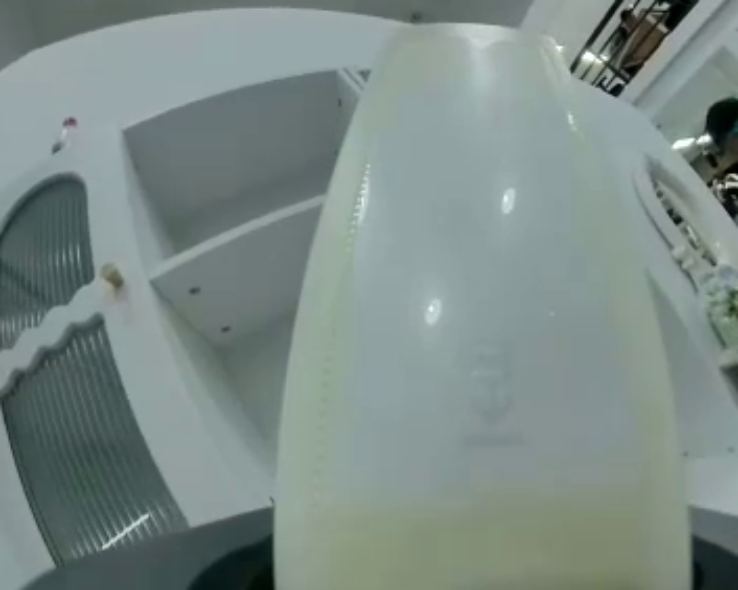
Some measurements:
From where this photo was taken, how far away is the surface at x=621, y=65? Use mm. The camera is separated from the surface at x=621, y=65 by 2790 mm.
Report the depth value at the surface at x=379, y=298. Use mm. The estimated depth of the surface at x=379, y=298 from the camera is 77 mm.
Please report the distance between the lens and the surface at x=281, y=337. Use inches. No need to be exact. Looking through the camera, the surface at x=281, y=337 is about 23 in away.
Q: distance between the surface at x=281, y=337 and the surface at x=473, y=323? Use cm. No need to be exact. In the real scene, the surface at x=281, y=337 and the surface at x=473, y=323 are separated by 55 cm, point to point.
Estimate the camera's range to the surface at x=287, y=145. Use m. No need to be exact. The surface at x=287, y=145 lies at roughly 0.68 m from the camera.
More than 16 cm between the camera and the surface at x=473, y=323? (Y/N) N
